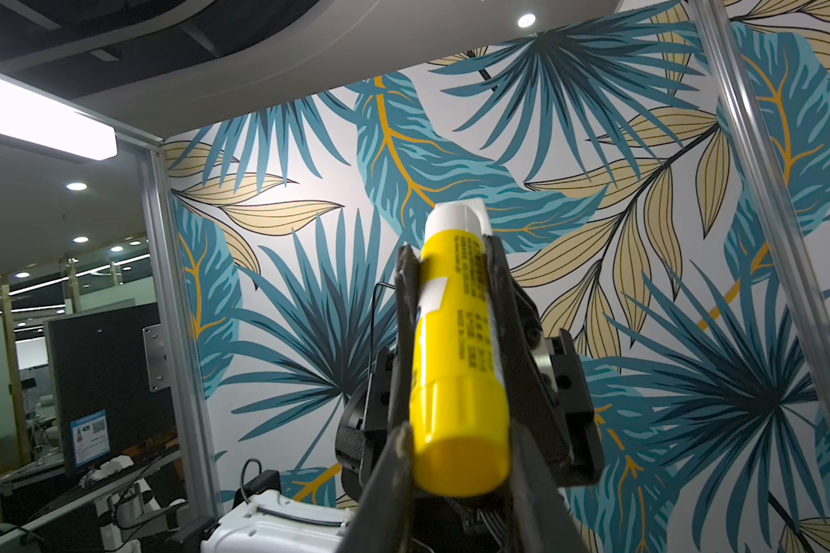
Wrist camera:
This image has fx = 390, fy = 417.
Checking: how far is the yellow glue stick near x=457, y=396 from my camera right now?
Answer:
8.4 cm.
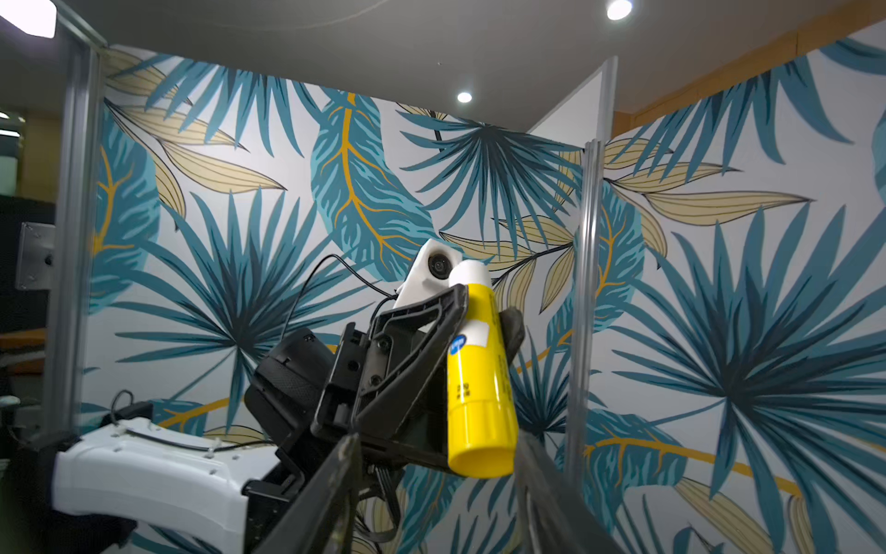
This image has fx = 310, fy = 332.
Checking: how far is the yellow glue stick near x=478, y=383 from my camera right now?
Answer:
11.2 cm.
